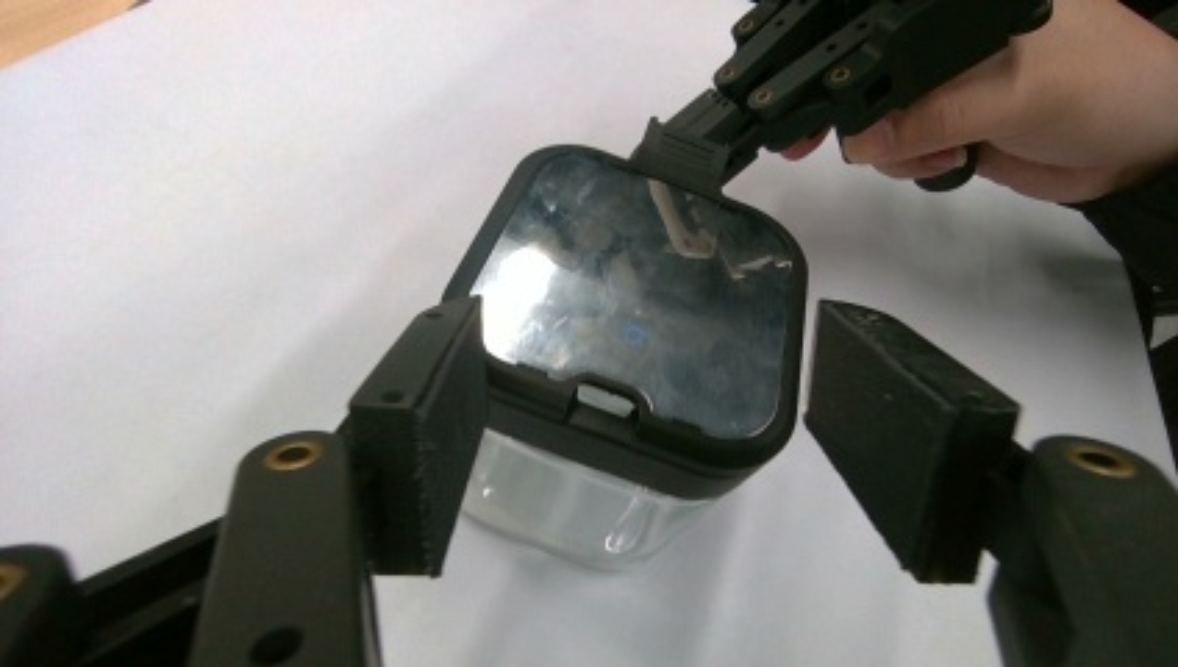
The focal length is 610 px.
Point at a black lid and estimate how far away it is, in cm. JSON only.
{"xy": [634, 276], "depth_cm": 12.9}
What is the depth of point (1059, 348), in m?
0.28
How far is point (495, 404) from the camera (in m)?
0.11
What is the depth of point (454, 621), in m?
0.16
